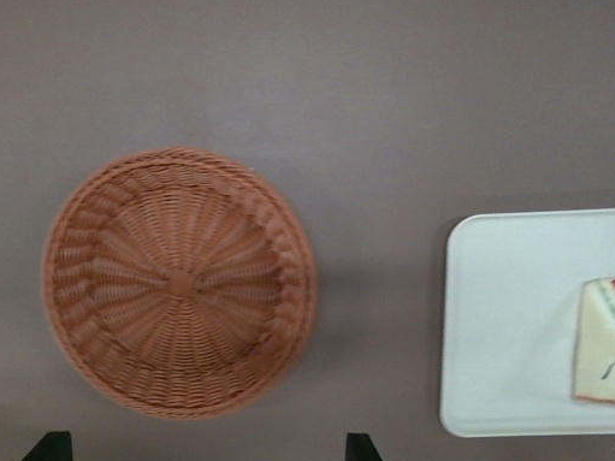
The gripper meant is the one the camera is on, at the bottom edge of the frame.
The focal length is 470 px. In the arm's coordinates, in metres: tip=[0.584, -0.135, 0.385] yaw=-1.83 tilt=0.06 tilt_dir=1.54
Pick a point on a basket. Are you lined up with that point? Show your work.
Basket: at (178, 282)
Going straight down, the gripper lands at: (254, 277)
Gap right in the image ≈ -0.087 m
Gap up in the image ≈ -0.005 m
Image right, in the arm's axes = (cos(yaw), sin(yaw)) = (cos(-1.83), sin(-1.83)) = (-0.256, -0.967)
Image up, in the arm's axes = (-sin(yaw), cos(yaw)) = (0.967, -0.256)
Move = gap right × image right + gap up × image up = -0.087 × (-0.256, -0.967) + (-0.005) × (0.967, -0.256) = (0.017, 0.085) m
Goal = tip + move = (0.584, -0.135) + (0.017, 0.085) = (0.601, -0.050) m
Length of the move = √(0.017² + 0.085²) = 0.087 m
Lined up (within 0.02 m)? 0.087 ≥ 0.02, so no
